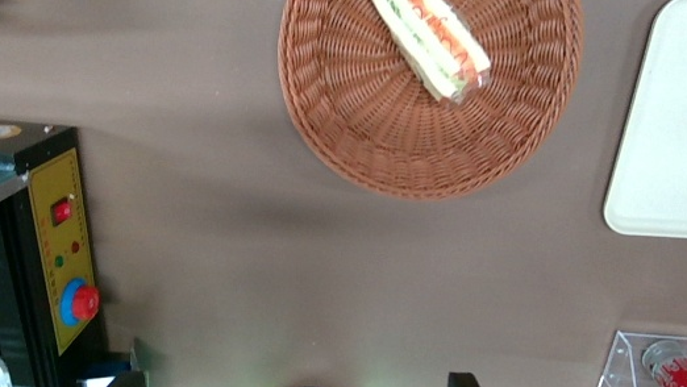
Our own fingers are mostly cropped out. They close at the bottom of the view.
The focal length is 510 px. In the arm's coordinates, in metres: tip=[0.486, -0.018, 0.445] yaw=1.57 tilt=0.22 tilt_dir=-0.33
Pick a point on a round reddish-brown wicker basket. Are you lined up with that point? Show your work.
Round reddish-brown wicker basket: at (349, 91)
Where the gripper would land: (354, 119)
Error right in the image: about -0.005 m
Error up in the image: about 0.030 m
Image right, in the arm's axes = (cos(yaw), sin(yaw)) = (cos(1.57), sin(1.57)) = (0.001, 1.000)
Image up, in the arm's axes = (-sin(yaw), cos(yaw)) = (-1.000, 0.001)
Move = error right * image right + error up * image up = -0.005 * (0.001, 1.000) + 0.030 * (-1.000, 0.001) = (-0.030, -0.005) m
Goal = tip + move = (0.486, -0.018) + (-0.030, -0.005) = (0.456, -0.023) m
Distance to move = sqrt((-0.030)^2 + (-0.005)^2) = 0.030 m
Lined up (within 0.02 m)? 0.030 >= 0.02, so no
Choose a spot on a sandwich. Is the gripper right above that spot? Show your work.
Sandwich: at (431, 29)
Where the gripper would land: (354, 119)
Error right in the image: about 0.071 m
Error up in the image: about 0.096 m
Image right, in the arm's axes = (cos(yaw), sin(yaw)) = (cos(1.57), sin(1.57)) = (0.001, 1.000)
Image up, in the arm's axes = (-sin(yaw), cos(yaw)) = (-1.000, 0.001)
Move = error right * image right + error up * image up = 0.071 * (0.001, 1.000) + 0.096 * (-1.000, 0.001) = (-0.096, 0.071) m
Goal = tip + move = (0.486, -0.018) + (-0.096, 0.071) = (0.390, 0.053) m
Distance to move = sqrt((-0.096)^2 + 0.071^2) = 0.119 m
Lined up (within 0.02 m)? 0.119 >= 0.02, so no
